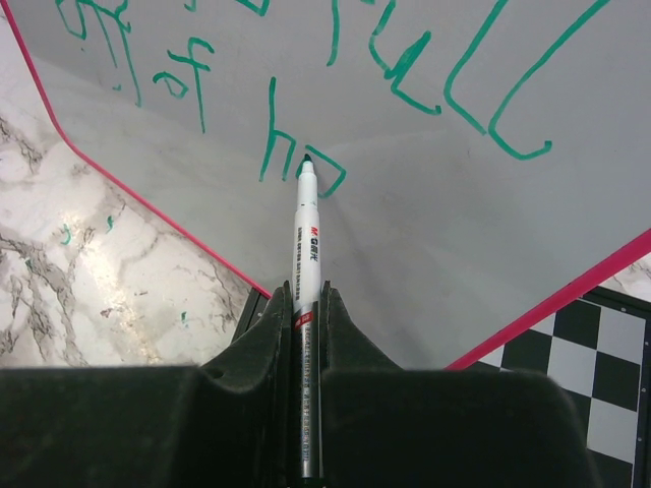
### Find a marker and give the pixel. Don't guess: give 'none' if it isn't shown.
306,218

